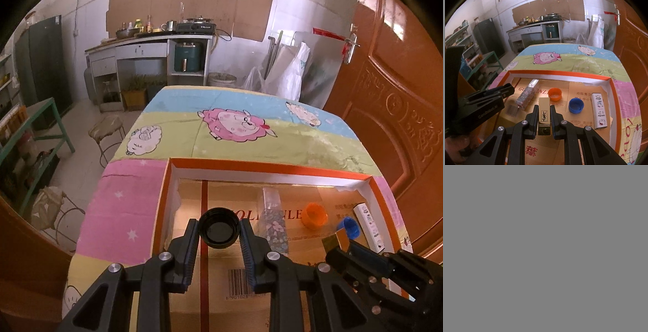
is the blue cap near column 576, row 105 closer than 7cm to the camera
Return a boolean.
false
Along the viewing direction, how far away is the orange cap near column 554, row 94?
17.6cm
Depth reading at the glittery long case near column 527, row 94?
16.4cm
